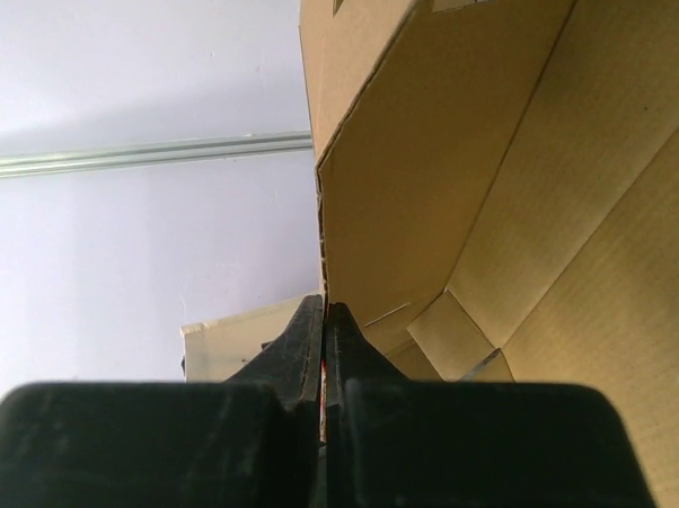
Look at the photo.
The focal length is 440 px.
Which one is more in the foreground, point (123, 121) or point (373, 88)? point (373, 88)
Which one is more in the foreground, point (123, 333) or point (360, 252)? point (360, 252)
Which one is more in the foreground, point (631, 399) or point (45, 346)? point (631, 399)
